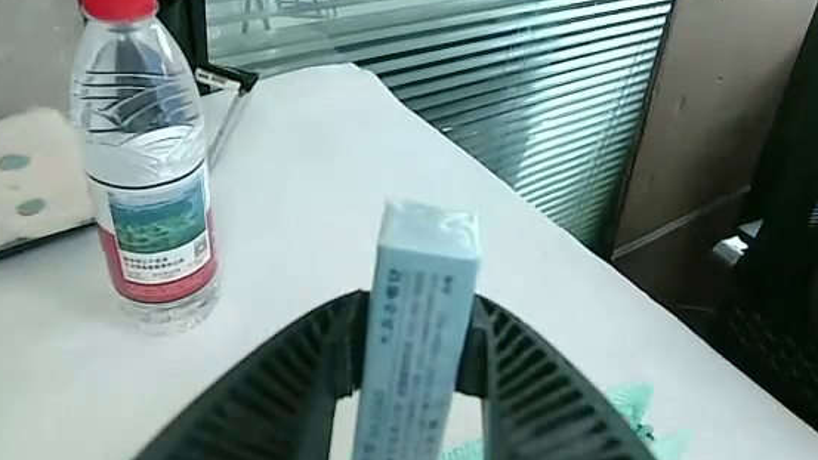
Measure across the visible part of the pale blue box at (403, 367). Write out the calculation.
True size ≈ 1.8 cm
Opposite edges: (365, 361), (455, 376)
Size in the image = sqrt((455 - 365)^2 + (376 - 361)^2) = 91 px
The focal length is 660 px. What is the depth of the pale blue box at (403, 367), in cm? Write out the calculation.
Distance from the camera = focal length * true size / size in the image = 660 * 1.8 / 91 = 13.1 cm
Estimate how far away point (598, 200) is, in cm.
122.4
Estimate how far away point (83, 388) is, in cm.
38.2
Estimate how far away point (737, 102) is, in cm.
119.5
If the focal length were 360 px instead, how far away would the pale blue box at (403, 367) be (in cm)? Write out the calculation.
Distance from the camera = focal length * true size / size in the image = 360 * 1.8 / 91 = 7.1 cm
